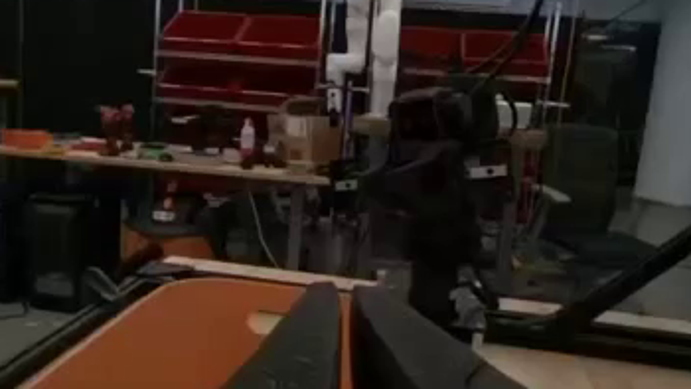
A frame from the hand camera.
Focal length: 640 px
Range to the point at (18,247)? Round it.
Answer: The point at (18,247) sits about 306 centimeters away.
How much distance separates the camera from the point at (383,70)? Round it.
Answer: That's 275 centimeters.
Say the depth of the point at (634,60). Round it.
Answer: The camera is 461 centimeters from the point at (634,60).
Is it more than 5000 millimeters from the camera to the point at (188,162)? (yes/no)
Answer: No.
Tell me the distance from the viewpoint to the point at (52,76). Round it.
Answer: About 438 centimeters from the camera.
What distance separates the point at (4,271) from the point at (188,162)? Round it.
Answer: They're about 107 centimeters apart.
